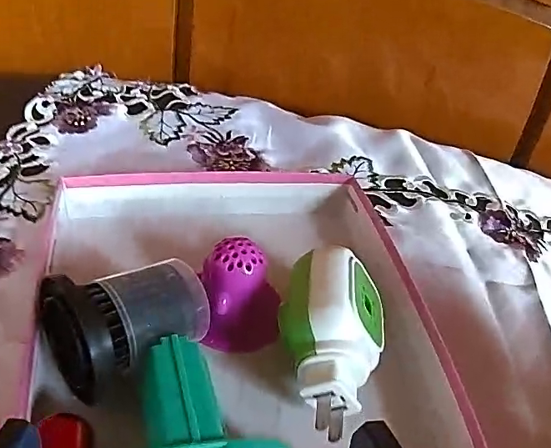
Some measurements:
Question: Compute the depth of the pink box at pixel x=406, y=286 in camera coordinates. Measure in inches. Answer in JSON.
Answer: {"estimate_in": 10.6}

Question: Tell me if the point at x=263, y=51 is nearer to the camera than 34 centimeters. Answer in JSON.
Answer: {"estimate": false}

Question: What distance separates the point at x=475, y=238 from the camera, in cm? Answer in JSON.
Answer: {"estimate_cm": 37.3}

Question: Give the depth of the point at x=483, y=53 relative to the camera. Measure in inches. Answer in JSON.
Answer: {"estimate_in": 18.7}

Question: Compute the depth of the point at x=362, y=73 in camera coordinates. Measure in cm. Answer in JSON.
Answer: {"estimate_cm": 50.2}

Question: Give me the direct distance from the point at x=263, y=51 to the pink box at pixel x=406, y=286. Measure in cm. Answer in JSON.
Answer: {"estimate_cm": 31.5}

